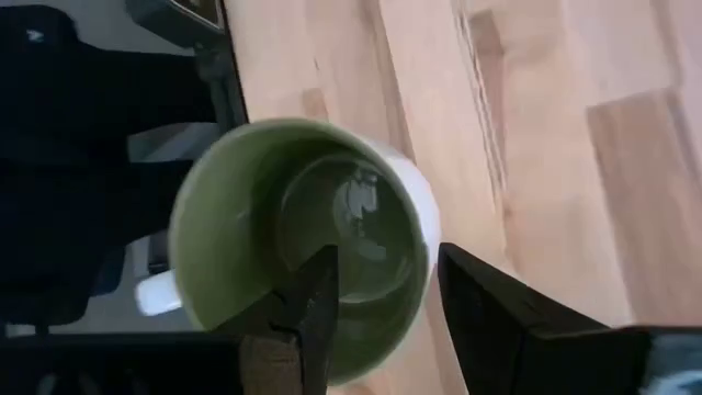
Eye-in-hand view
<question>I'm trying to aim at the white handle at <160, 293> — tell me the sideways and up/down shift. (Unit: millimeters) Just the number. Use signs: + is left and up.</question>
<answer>[+93, -33]</answer>
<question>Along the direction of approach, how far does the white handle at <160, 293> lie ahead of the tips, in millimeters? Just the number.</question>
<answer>28</answer>
